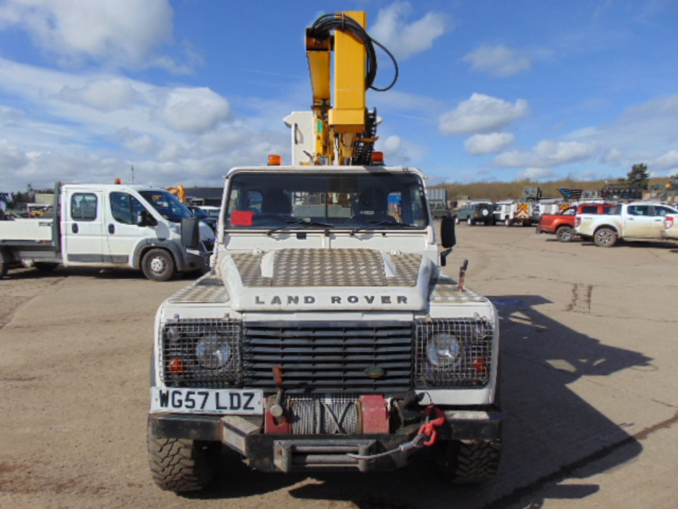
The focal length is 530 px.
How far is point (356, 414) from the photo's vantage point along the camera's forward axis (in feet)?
9.21

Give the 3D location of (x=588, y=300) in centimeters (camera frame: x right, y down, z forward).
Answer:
(456, 83, 970)

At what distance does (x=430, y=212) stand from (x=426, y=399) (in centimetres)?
203

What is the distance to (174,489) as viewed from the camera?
3197 millimetres

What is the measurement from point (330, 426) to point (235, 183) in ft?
8.10

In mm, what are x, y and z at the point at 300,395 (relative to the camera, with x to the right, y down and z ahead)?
(-207, 757, 2867)

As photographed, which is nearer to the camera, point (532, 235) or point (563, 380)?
point (563, 380)

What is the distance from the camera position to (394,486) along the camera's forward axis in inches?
134

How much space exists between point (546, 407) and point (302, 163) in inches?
227

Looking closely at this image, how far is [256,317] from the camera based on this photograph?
2.89 metres

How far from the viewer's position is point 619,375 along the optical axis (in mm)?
5582

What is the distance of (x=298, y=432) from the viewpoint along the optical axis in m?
2.77

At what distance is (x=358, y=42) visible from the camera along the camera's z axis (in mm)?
4875

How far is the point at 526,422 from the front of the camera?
4.39 metres

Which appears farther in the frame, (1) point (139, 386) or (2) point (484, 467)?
(1) point (139, 386)

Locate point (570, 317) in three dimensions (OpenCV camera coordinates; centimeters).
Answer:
(357, 97, 821)

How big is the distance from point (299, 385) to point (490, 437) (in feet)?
3.49

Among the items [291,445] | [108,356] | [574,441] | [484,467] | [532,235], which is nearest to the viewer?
[291,445]

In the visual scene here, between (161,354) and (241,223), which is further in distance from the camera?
(241,223)

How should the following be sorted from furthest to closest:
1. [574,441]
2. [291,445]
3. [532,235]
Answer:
[532,235], [574,441], [291,445]

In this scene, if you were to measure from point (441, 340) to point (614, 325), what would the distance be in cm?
589

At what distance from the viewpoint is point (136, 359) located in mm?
5938

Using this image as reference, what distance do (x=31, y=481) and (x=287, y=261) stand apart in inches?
84.9
